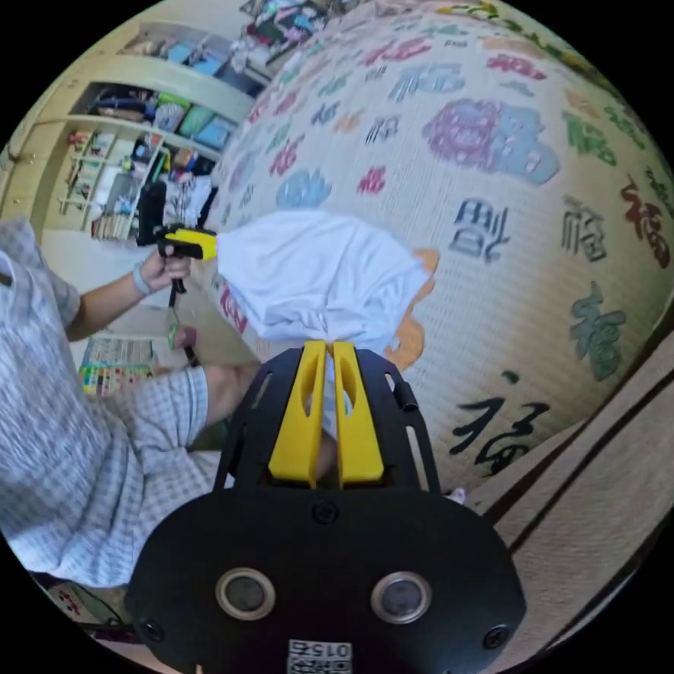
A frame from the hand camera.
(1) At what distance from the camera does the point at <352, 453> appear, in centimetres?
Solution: 6.3 cm
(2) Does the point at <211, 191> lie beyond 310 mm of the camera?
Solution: yes
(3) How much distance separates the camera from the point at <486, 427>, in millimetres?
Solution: 176 mm
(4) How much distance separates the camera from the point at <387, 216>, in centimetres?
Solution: 25.2 cm
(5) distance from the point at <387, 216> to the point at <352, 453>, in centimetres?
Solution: 27.8 cm
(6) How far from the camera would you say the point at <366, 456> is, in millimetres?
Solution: 62 mm
